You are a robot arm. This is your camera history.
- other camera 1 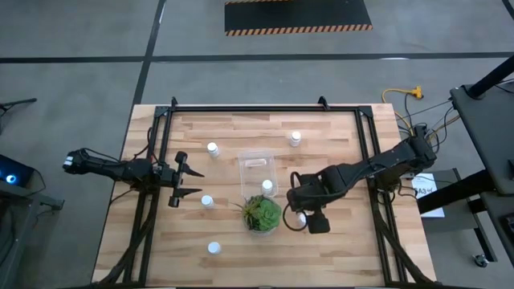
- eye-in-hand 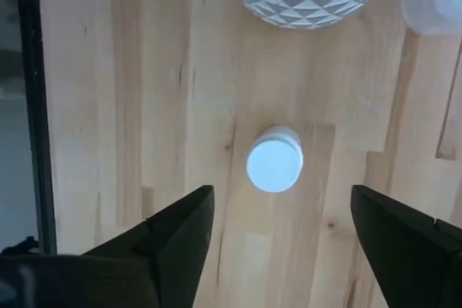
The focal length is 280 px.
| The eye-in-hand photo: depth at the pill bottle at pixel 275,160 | 18.2 centimeters. |
